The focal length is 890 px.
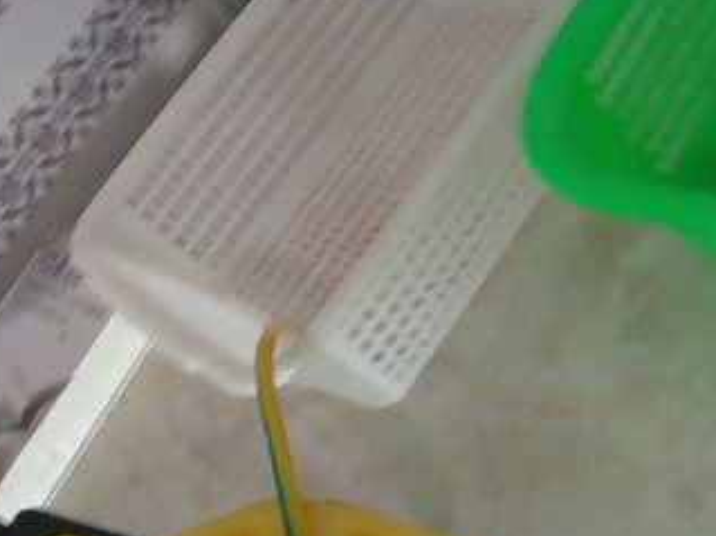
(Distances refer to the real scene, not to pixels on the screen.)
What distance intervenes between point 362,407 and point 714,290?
0.604ft

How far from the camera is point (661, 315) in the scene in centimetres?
40.5

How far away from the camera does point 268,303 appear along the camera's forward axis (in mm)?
562

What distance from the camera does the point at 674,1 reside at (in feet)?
1.358

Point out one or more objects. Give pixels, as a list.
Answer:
- thin yellow-green wire (274, 427)

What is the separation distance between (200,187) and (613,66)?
0.949 ft

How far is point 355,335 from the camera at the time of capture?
40.0cm

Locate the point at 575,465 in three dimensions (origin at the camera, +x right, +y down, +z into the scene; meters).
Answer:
(0.092, 0.083, 0.389)

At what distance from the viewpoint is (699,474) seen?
1.173 feet

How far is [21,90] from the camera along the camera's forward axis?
0.773 m

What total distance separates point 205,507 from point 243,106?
26.0 centimetres

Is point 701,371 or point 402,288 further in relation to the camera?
point 402,288

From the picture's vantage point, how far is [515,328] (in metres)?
0.448

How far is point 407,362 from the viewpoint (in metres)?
0.444

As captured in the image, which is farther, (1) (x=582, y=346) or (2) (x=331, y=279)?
(2) (x=331, y=279)

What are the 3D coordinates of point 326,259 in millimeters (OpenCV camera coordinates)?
(-20, -6, 553)

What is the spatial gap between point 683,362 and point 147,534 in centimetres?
31.3

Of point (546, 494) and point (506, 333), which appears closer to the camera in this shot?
point (546, 494)
